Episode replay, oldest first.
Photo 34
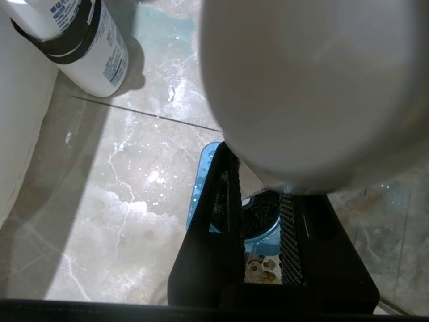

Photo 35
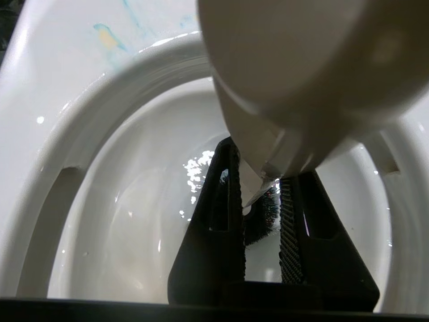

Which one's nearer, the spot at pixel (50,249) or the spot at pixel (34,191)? The spot at pixel (34,191).
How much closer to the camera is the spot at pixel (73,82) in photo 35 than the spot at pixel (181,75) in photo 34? 26 centimeters.
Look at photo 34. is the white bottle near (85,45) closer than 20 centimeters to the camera No.
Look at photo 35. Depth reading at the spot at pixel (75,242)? 26 centimeters.
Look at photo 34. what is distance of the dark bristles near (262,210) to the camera 28 centimeters.
